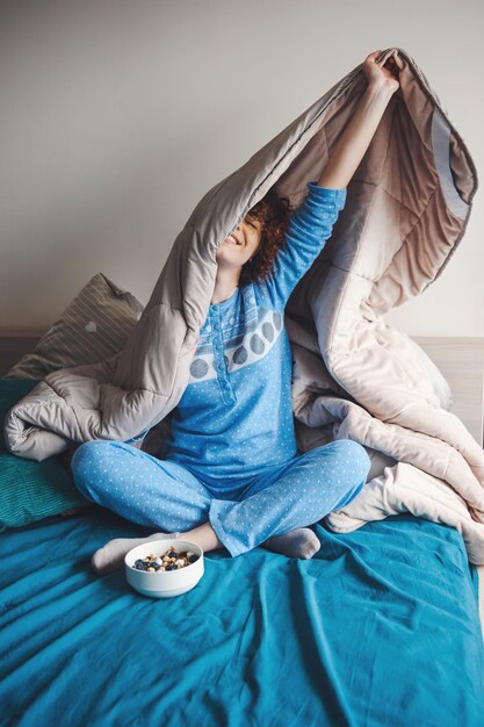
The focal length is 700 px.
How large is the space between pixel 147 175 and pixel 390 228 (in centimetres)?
78

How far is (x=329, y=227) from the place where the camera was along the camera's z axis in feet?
5.07

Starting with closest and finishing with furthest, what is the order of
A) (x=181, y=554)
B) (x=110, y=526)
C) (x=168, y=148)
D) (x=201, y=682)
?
(x=201, y=682) < (x=181, y=554) < (x=110, y=526) < (x=168, y=148)

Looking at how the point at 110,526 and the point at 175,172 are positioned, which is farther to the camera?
the point at 175,172

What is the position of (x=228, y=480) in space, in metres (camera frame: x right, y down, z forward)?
(-0.03, 0.26, 1.56)

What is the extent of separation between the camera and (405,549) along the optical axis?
4.32ft

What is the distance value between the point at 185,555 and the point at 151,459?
0.94ft

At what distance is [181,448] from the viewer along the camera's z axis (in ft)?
5.29

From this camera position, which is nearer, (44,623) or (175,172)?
(44,623)

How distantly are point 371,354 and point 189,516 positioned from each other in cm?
59

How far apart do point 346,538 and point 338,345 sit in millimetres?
456

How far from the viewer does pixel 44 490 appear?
1.48 meters

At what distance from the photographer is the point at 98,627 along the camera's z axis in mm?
1075

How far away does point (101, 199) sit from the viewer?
2.11m

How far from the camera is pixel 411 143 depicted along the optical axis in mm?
1594

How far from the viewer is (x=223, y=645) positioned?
1018mm

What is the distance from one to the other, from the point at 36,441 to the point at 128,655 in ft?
2.14

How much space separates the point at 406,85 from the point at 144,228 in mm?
901

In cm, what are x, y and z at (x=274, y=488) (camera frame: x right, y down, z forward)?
(6, 25, 139)

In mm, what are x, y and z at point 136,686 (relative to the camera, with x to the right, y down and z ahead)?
(-140, 429, 931)

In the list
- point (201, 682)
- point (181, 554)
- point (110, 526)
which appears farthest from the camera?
point (110, 526)

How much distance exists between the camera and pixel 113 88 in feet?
6.71

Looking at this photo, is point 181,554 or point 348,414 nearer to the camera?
point 181,554
